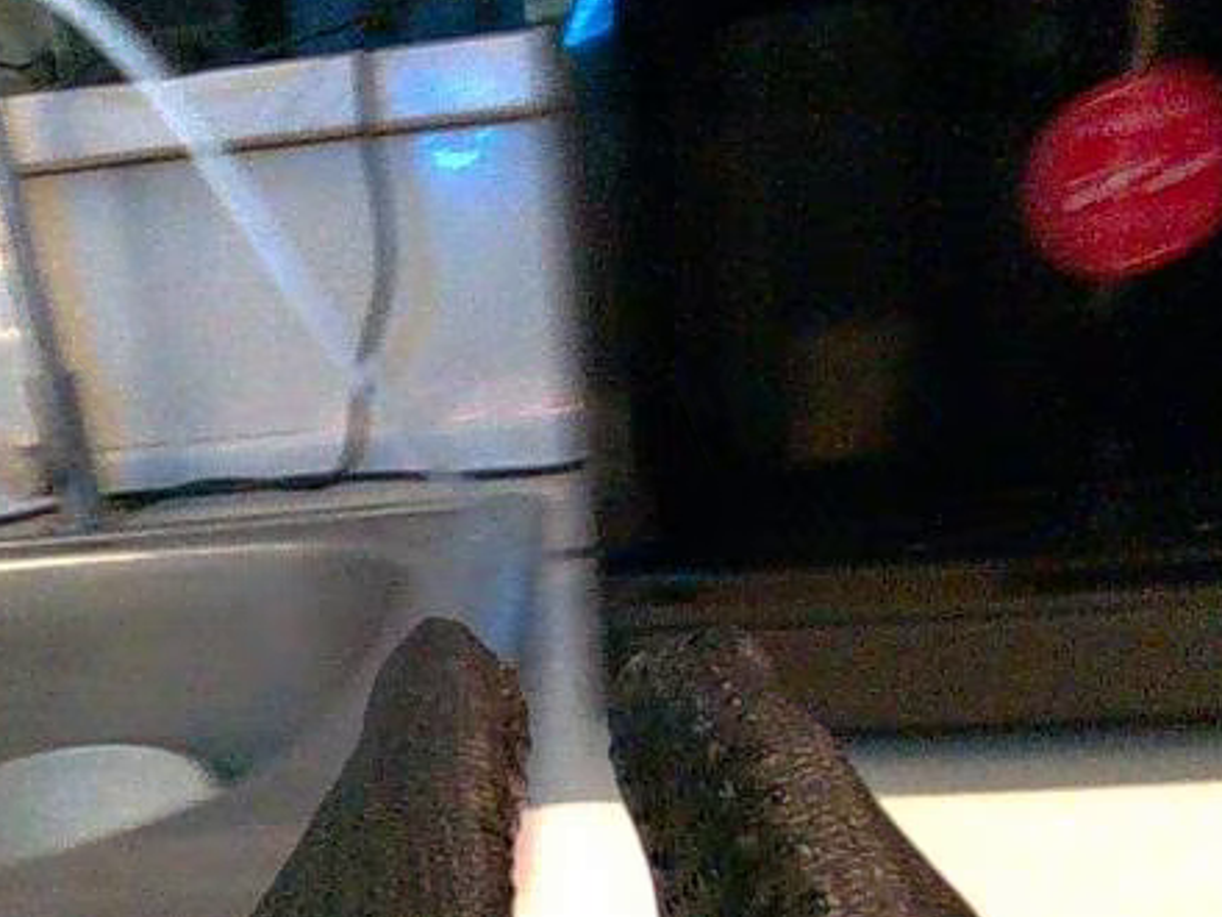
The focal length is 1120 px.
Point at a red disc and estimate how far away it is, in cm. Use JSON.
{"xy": [1140, 176], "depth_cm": 29.8}
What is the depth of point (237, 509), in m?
0.642
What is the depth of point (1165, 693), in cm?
27.0
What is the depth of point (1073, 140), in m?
0.296
